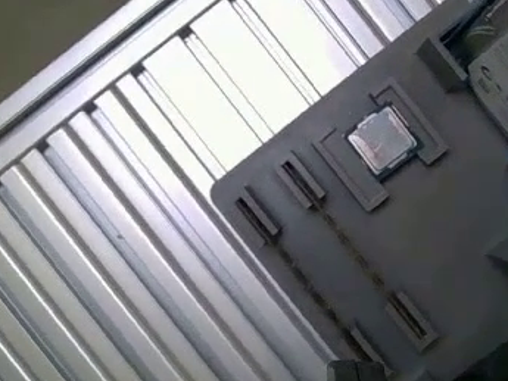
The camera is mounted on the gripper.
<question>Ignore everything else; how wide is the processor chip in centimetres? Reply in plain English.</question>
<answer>Maybe 3.3 cm.</answer>
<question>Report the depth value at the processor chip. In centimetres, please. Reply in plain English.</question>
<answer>Maybe 35.8 cm.</answer>
